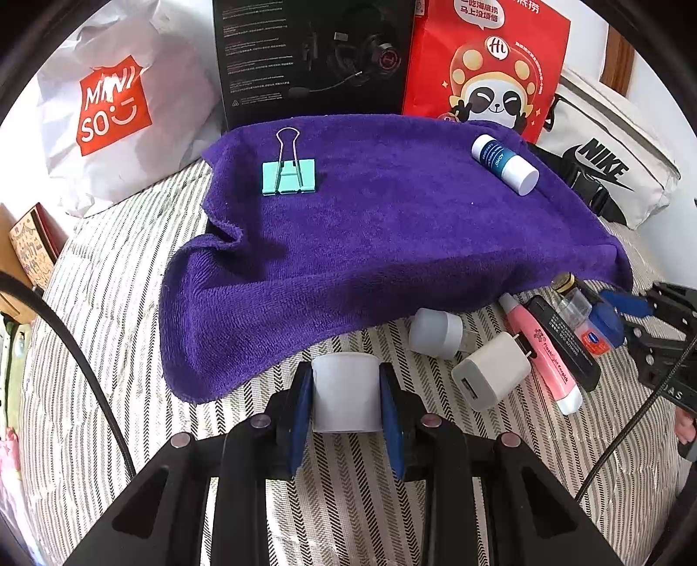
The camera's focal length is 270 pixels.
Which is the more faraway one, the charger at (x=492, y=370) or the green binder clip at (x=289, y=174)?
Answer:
green binder clip
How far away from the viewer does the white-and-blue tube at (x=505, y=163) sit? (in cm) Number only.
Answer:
20.6
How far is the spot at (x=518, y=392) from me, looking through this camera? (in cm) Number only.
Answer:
12.0
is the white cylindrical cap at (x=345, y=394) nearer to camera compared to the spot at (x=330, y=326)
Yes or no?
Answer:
yes
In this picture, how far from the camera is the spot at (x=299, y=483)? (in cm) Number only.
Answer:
9.8
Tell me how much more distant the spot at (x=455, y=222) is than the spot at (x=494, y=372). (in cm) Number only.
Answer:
8.1
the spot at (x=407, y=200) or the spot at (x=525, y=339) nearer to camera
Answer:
spot at (x=525, y=339)
